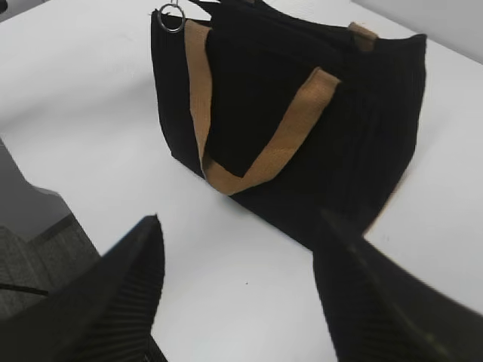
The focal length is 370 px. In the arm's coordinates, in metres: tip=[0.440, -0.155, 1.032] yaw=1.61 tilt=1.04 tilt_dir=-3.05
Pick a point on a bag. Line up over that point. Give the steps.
Bag: at (256, 90)
Going straight down, the gripper lands at: (260, 361)
Offset right in the image ≈ 0.010 m
Offset up in the image ≈ 0.196 m
Image right, in the arm's axes = (cos(yaw), sin(yaw)) = (cos(1.61), sin(1.61)) = (-0.039, 0.999)
Image up, in the arm's axes = (-sin(yaw), cos(yaw)) = (-0.999, -0.039)
Move = offset right × image right + offset up × image up = 0.010 × (-0.039, 0.999) + 0.196 × (-0.999, -0.039) = (-0.196, 0.002) m
Target = tip + move = (0.440, -0.155) + (-0.196, 0.002) = (0.244, -0.153) m
Distance to move = √((-0.196)² + 0.002²) = 0.196 m
Lined up before the move (within 0.02 m)? 0.196 ≥ 0.02, so no
